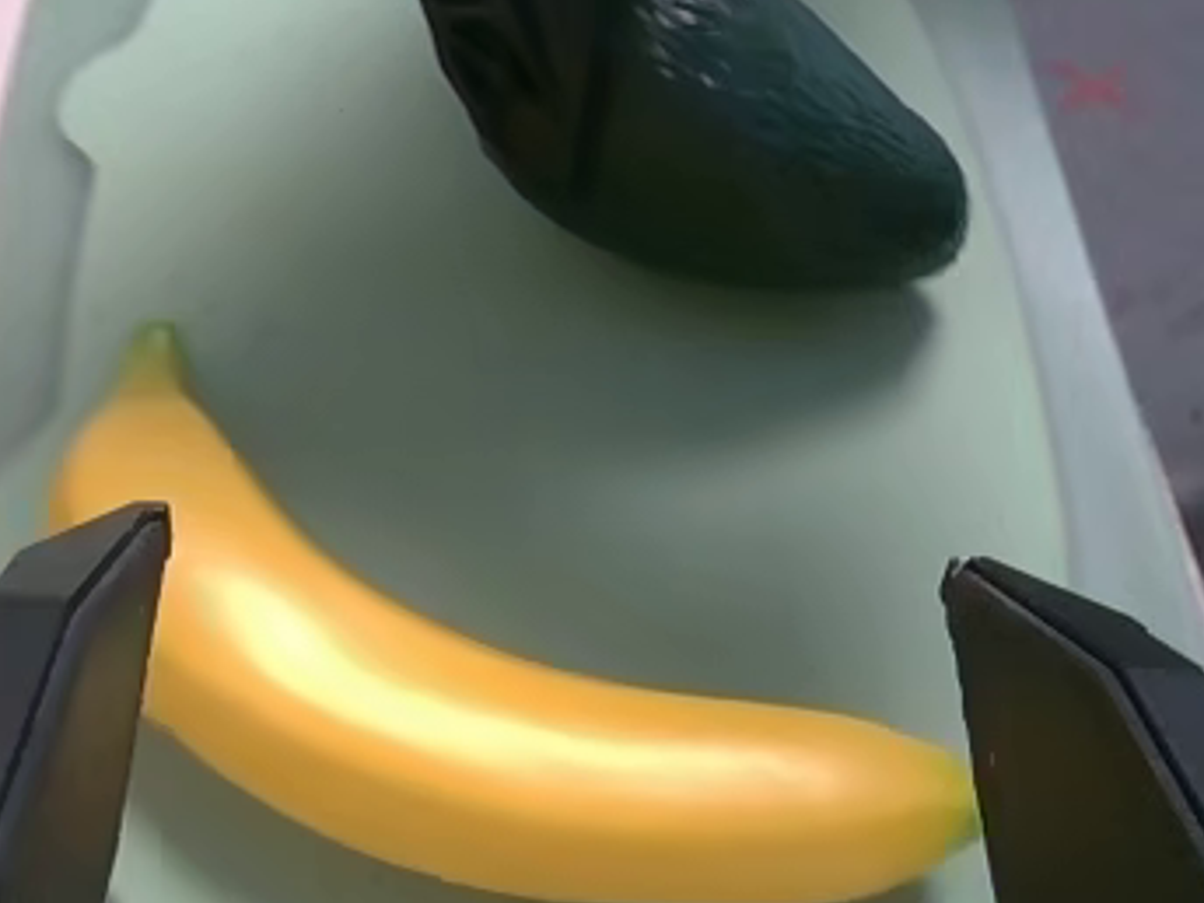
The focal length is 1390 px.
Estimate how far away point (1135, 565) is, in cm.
23.5
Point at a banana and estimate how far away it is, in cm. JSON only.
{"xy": [460, 761], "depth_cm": 19.7}
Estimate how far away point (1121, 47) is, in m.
1.143
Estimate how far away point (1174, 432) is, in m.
0.506
